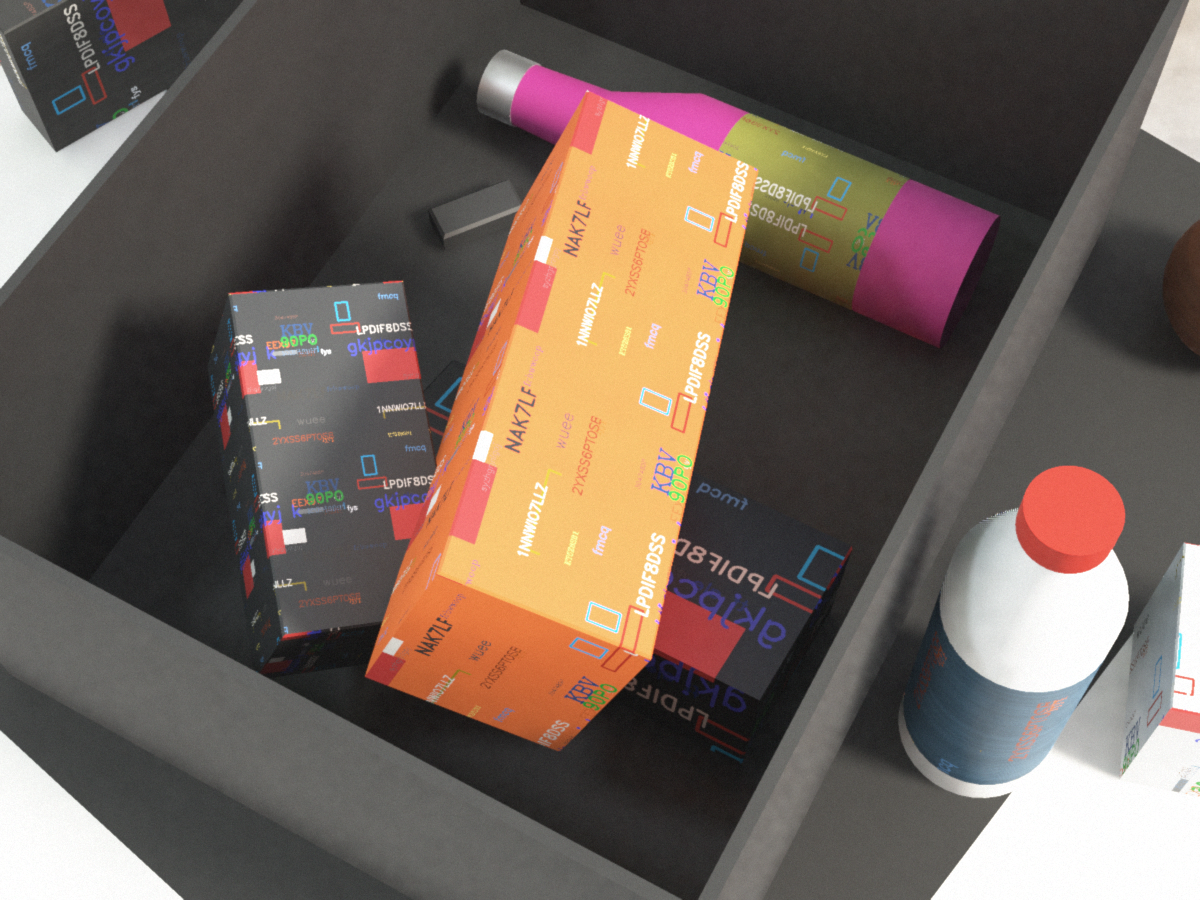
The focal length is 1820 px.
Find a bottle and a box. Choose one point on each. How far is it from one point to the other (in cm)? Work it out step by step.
Bottle: pixel (1016, 635), depth ~ 57.0 cm
Box: pixel (319, 464), depth ~ 60.5 cm
Offset across the image ~ 23.0 cm
Depth offset = 60.5 - 57.0 = 3.5 cm
Total distance = sqrt(offset across the image**2 + depth offset**2) = sqrt(23.0**2 + 3.5**2) = 23.3 cm
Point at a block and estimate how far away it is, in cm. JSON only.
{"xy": [475, 214], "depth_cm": 80.4}
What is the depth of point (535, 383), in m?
0.566
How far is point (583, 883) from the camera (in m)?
0.520
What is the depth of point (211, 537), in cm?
74.1
